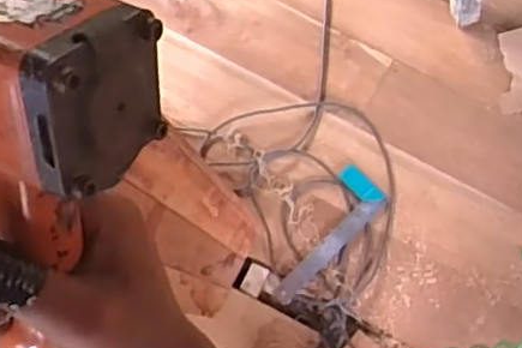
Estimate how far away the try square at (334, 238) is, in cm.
146.3
